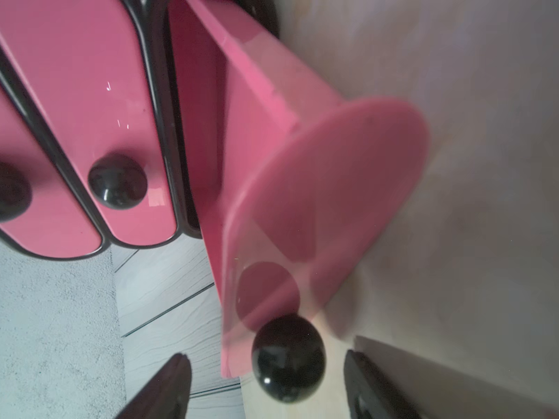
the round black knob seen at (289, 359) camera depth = 3.1 inches.
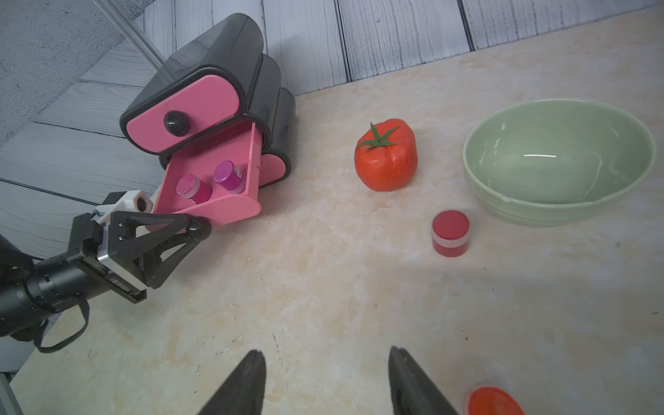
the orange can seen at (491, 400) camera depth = 5.8 inches.
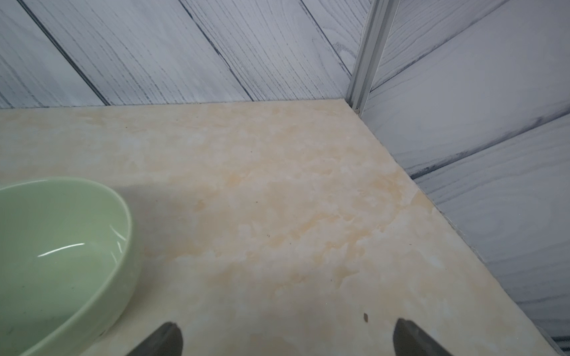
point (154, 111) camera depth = 13.2 inches.
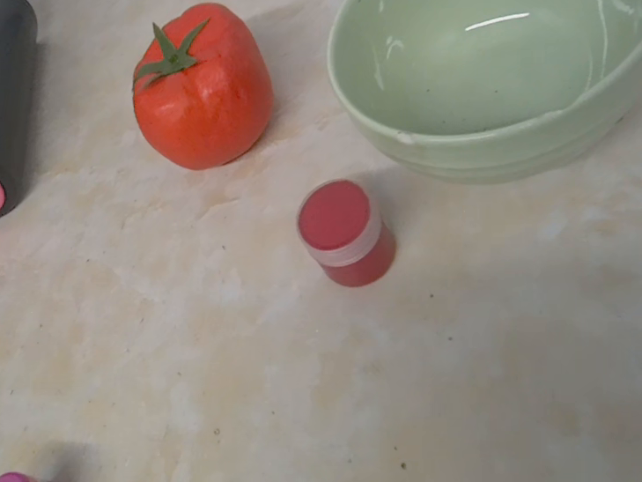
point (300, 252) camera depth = 11.2 inches.
